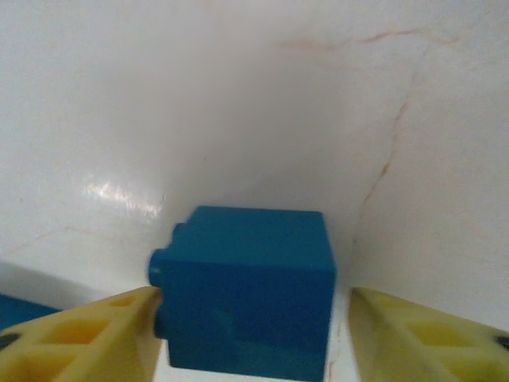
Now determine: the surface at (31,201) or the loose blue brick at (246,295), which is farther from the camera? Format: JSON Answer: {"answer": "surface at (31,201)"}
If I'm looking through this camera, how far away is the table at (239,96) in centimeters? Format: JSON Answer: {"answer_cm": 8.6}
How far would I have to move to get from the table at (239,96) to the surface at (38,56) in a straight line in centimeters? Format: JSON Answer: {"answer_cm": 5.9}
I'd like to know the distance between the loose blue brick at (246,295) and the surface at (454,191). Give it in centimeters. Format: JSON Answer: {"answer_cm": 6.5}
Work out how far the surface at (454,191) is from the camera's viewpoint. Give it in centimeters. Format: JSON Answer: {"answer_cm": 8.7}
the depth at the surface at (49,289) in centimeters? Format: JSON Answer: {"answer_cm": 11.4}
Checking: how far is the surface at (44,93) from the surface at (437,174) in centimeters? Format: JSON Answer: {"answer_cm": 11.6}
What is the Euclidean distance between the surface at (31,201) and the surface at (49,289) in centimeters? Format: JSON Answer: {"answer_cm": 3.4}
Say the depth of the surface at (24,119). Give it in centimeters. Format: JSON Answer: {"answer_cm": 9.5}
